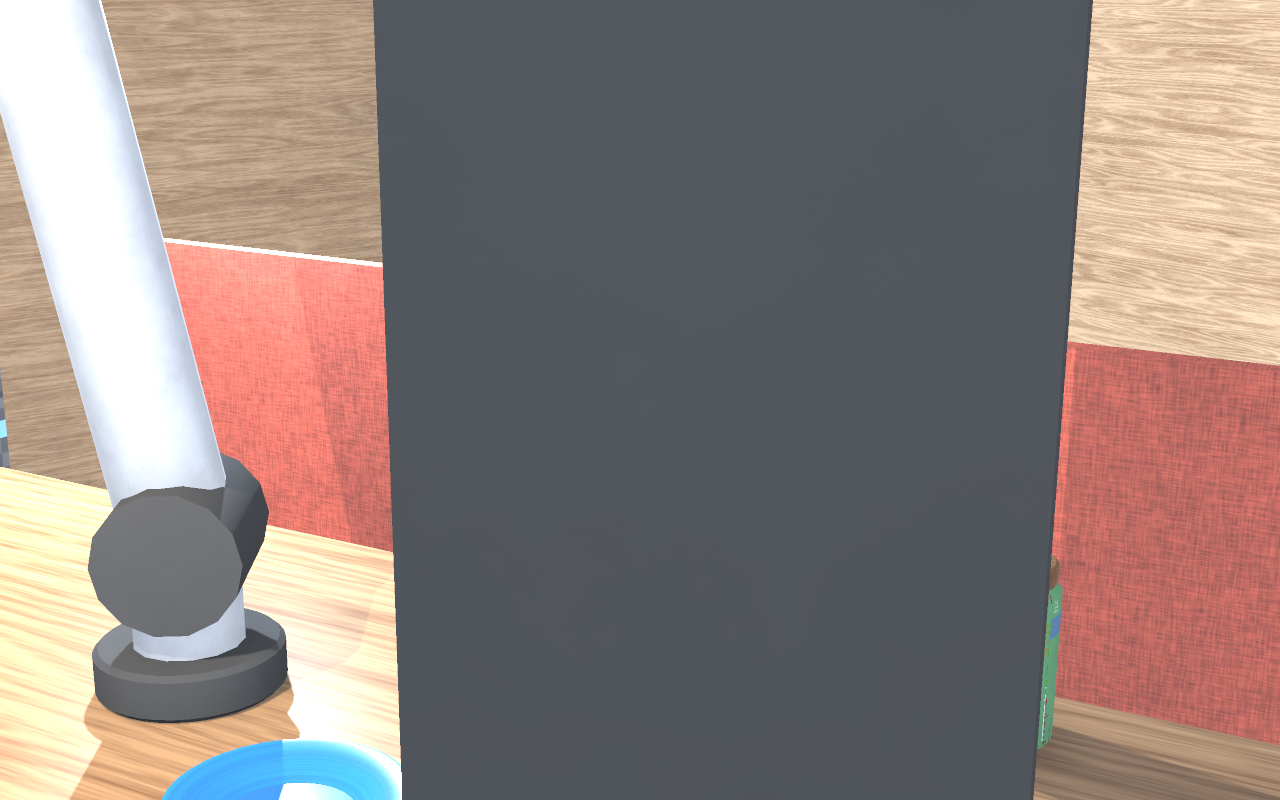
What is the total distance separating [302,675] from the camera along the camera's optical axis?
1.197 metres

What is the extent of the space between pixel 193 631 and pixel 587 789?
0.476 m

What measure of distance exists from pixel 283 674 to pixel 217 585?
0.341 feet

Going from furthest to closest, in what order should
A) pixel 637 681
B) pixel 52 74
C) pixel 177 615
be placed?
pixel 177 615 > pixel 52 74 > pixel 637 681

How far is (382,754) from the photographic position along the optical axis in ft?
3.411

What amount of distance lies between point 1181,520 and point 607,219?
0.786 m

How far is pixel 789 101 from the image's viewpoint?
2.128 feet

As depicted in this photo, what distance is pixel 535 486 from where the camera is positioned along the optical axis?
0.693 meters

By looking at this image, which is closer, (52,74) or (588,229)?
(588,229)

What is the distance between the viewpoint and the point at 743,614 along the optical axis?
0.706 m

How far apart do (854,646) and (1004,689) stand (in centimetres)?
6.9

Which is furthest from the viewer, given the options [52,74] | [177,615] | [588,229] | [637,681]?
[177,615]

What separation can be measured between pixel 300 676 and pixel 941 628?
62.7cm

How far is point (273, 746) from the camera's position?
105.2 cm

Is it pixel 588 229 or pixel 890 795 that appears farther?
pixel 890 795

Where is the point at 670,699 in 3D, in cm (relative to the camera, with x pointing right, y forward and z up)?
(1.3, 71.7, -13.1)

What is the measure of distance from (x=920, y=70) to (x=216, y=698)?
2.320ft

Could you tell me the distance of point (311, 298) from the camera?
1681 mm

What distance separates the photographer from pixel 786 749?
2.368 ft

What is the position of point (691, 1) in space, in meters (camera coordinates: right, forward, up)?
(0.020, 0.639, 0.156)

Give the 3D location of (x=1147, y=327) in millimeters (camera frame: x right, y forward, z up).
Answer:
(1219, 3932, 174)

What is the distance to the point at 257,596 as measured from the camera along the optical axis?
4.410 feet
